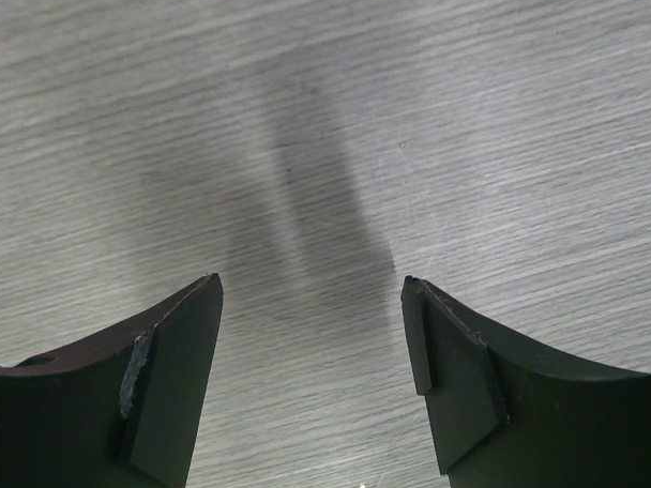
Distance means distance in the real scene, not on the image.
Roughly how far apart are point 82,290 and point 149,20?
0.332ft

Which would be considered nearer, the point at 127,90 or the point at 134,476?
the point at 134,476

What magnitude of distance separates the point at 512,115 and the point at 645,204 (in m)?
0.069

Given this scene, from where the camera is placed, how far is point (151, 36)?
0.462ft

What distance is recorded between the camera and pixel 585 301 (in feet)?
0.582

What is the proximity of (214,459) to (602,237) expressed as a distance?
188mm

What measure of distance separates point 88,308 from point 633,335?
22.8 cm

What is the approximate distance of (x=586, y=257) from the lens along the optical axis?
173 mm

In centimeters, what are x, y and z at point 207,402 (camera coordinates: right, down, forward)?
(-4.9, 6.6, 17.4)

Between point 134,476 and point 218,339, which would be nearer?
point 134,476

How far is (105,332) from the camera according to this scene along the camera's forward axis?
0.095m

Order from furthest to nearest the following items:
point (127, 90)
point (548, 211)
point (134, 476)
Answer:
point (548, 211), point (127, 90), point (134, 476)

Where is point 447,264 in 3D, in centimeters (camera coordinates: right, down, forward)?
(4.9, 0.8, 16.9)

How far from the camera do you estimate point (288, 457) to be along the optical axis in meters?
0.183

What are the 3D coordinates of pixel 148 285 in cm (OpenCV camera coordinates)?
(-6.8, 1.6, 16.0)

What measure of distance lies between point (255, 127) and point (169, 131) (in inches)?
1.20

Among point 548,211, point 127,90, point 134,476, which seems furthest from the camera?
point 548,211

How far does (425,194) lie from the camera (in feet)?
0.529

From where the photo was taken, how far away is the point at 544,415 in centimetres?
6.1

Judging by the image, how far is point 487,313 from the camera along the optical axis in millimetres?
175

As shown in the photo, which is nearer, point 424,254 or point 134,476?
point 134,476

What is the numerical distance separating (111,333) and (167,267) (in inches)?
2.67

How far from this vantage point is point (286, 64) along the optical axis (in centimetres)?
14.6
